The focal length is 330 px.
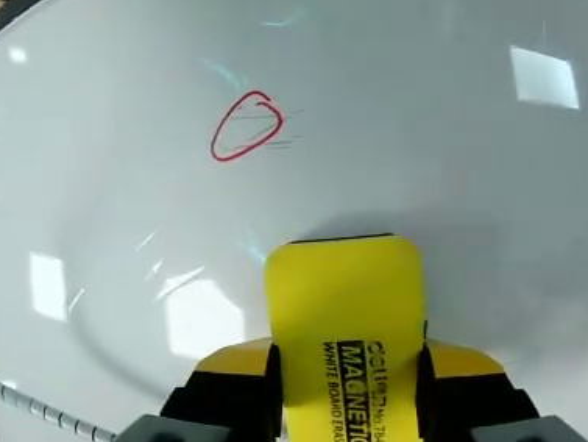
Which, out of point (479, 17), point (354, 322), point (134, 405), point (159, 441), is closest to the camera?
point (159, 441)

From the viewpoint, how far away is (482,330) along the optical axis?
0.111 meters

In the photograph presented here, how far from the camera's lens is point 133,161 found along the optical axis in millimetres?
145

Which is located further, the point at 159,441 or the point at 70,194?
the point at 70,194

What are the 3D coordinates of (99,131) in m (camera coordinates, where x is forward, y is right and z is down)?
(0.152, -0.108, -0.045)

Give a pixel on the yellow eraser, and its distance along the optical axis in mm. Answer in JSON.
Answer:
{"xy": [345, 367], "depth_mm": 93}

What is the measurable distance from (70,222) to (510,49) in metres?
0.241

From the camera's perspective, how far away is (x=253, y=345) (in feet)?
0.323

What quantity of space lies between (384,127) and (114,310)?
0.153 meters

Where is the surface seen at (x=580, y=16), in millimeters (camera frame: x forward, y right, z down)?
(101, 153, -114)

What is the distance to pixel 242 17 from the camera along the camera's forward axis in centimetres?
13.8

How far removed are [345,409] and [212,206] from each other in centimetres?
9.2

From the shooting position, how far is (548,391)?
0.101 m

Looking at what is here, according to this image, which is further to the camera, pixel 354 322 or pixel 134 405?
pixel 134 405

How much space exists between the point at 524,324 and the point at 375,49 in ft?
0.441

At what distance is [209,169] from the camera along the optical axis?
0.447 feet

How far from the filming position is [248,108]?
0.134 meters

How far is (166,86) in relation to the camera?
144 millimetres
